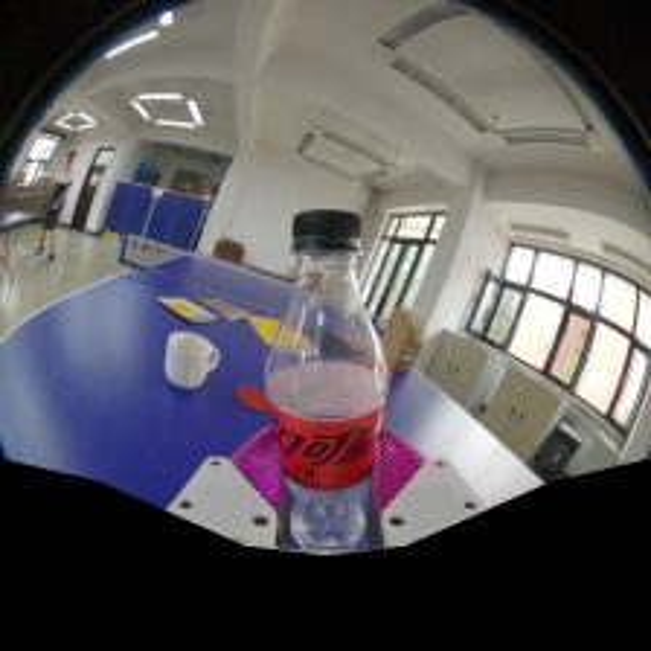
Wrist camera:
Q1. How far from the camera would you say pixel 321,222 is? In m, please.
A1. 0.10 m

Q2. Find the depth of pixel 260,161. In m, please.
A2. 5.30 m

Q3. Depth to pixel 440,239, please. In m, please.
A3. 3.47 m

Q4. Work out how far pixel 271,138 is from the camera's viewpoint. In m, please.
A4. 4.80 m

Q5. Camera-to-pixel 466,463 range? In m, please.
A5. 0.51 m

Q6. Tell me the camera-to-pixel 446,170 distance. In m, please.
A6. 2.77 m

